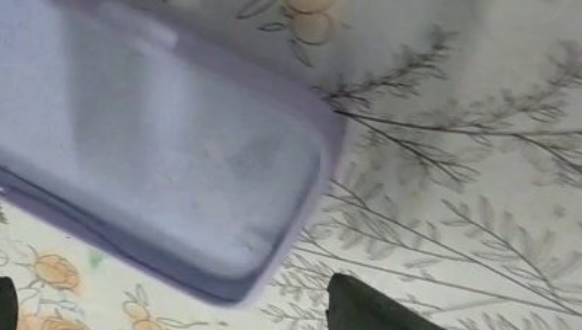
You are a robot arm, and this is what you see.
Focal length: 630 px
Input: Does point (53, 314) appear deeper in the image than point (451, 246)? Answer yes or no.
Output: yes
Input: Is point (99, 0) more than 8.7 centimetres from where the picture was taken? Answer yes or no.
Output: yes
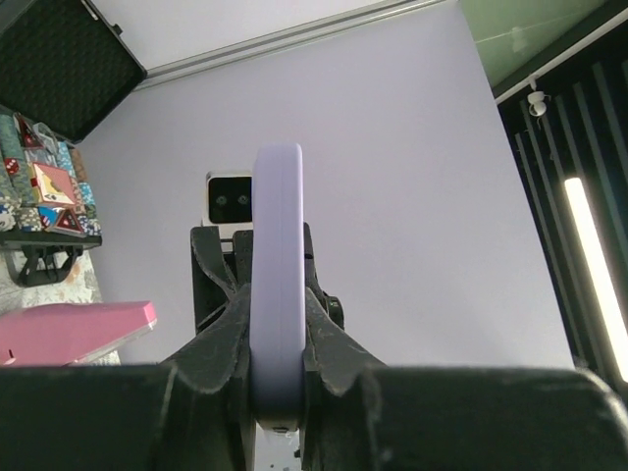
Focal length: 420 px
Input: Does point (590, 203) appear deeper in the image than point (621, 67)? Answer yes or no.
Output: yes
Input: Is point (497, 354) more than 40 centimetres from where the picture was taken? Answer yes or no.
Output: yes
